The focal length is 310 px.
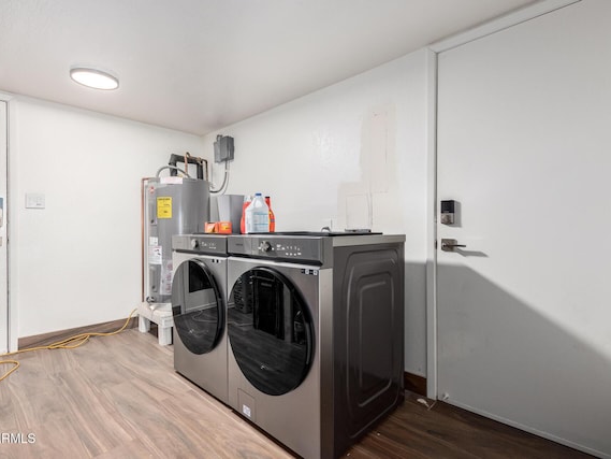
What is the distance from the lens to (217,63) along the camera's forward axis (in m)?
2.04

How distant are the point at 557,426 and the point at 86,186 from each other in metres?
3.66

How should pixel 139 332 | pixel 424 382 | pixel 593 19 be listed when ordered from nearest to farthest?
pixel 593 19, pixel 424 382, pixel 139 332

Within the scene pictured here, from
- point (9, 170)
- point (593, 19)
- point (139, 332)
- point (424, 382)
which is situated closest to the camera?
point (593, 19)

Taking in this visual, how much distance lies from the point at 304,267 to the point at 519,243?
1.09 meters

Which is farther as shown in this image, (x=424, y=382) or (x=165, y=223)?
(x=165, y=223)

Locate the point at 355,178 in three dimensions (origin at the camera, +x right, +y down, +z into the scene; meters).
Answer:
(0.35, -0.35, 2.18)

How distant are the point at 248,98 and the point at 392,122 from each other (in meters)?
1.25

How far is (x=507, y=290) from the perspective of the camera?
1.57m

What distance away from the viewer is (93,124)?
9.32 feet

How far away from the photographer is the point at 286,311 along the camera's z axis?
4.29ft

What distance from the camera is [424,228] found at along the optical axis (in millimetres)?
1840

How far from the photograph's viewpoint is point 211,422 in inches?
60.4

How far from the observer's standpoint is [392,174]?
1982 millimetres

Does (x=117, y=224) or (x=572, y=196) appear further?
(x=117, y=224)

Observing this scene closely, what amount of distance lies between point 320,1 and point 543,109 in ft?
3.82

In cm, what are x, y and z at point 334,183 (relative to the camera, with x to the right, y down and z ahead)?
(21, -34, 232)

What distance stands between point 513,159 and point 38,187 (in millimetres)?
3391

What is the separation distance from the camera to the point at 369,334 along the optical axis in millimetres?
1483

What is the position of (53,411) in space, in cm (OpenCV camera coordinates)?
(-133, 95, 163)

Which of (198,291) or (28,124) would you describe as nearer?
(198,291)

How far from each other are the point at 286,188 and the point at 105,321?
2095 millimetres

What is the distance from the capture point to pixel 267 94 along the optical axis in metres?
2.50
